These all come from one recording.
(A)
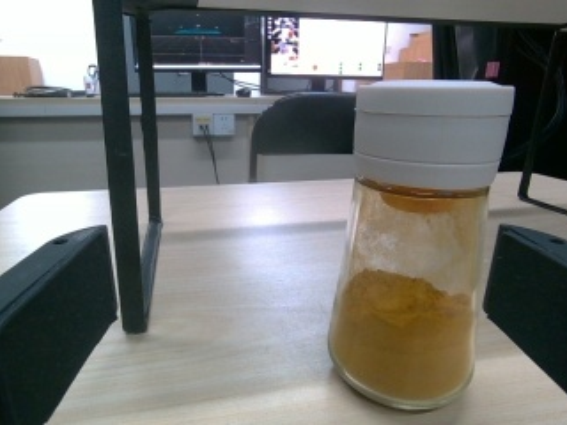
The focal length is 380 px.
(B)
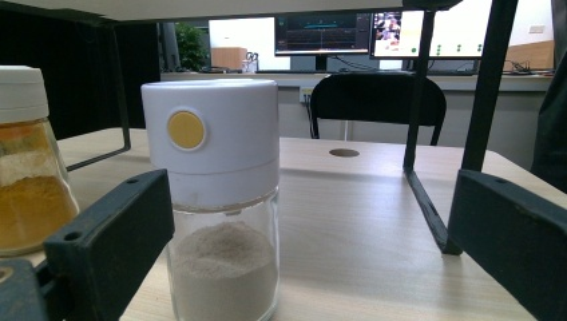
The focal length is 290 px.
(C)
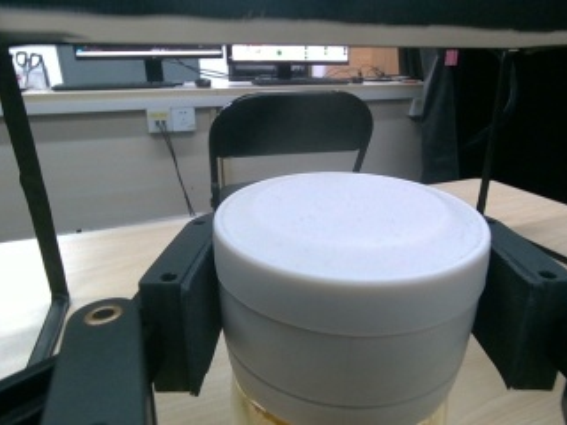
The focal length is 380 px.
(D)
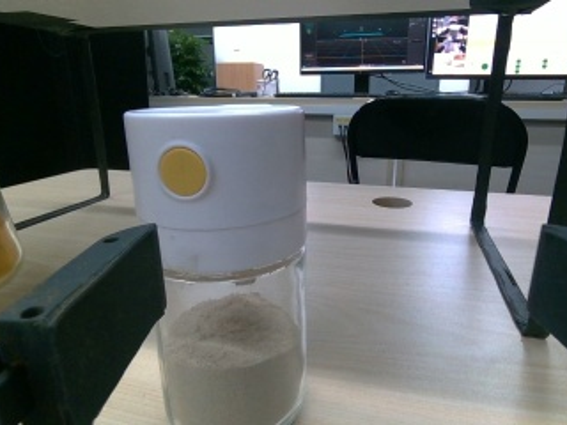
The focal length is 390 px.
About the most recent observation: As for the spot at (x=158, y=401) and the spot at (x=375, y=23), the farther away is the spot at (x=375, y=23).
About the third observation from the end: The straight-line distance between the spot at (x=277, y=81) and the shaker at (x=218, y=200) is 61.5 in.
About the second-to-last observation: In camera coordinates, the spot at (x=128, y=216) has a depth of 60.0 in.
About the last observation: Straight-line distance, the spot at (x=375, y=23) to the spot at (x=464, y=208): 61.4 in.
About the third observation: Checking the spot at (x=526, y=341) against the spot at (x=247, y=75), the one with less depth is the spot at (x=526, y=341).
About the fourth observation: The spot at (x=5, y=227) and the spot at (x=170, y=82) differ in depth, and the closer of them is the spot at (x=5, y=227).
